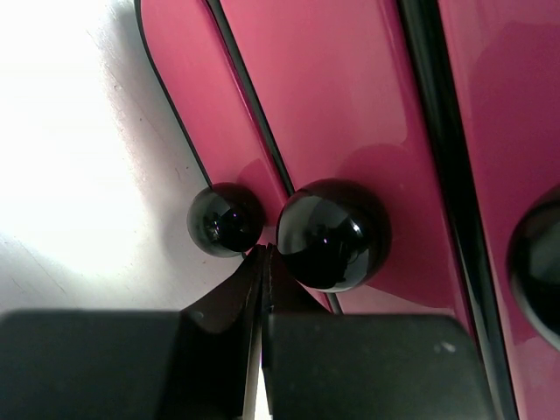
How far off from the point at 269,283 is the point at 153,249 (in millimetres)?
77

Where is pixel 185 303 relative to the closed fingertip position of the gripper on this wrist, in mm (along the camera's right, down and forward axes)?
(-40, 26, 17)

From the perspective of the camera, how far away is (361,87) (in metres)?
0.07

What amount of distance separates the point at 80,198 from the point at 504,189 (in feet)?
0.47

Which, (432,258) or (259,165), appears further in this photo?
(259,165)

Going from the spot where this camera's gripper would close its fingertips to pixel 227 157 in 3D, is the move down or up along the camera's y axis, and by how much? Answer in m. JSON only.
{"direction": "up", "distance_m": 0.039}

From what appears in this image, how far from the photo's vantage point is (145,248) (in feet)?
0.50

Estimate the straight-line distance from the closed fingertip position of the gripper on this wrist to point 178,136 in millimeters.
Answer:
69

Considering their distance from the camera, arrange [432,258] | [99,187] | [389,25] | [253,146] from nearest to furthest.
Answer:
[389,25]
[432,258]
[253,146]
[99,187]

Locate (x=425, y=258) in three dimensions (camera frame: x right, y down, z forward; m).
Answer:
(0.037, 0.011, 0.086)

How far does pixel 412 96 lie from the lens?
0.07 meters

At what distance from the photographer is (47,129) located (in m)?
0.13

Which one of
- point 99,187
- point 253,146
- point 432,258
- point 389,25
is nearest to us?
point 389,25

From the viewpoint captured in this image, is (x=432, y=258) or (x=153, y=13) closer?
(x=432, y=258)

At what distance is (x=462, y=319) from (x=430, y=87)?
60mm

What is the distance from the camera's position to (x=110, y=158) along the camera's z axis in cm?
14.3

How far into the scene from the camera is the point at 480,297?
0.267ft

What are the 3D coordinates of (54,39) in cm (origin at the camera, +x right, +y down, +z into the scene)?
(-8.6, -6.7, 12.9)

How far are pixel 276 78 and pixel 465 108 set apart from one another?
5.0cm

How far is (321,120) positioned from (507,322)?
0.217ft

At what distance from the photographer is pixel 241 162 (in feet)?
0.42

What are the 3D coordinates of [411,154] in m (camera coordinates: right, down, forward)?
(0.028, -0.013, 0.074)

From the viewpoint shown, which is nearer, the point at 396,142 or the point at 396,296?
the point at 396,142

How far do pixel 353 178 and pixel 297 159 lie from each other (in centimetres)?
2.1

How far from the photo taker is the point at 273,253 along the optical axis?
133 mm

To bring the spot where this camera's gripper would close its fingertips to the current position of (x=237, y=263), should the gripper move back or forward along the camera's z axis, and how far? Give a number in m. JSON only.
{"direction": "forward", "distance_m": 0.034}

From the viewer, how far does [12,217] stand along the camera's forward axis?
123mm
